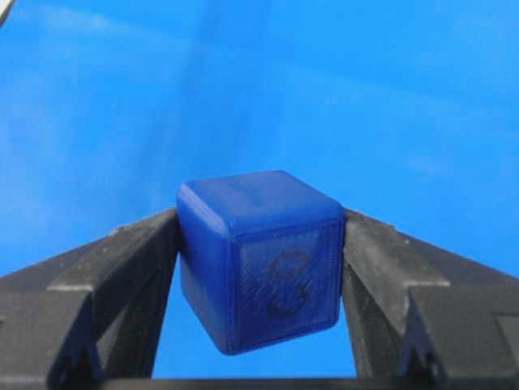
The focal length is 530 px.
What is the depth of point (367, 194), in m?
0.37
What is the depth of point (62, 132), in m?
0.37
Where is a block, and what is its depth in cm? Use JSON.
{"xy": [261, 260], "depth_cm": 13.0}
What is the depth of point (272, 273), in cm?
13.3
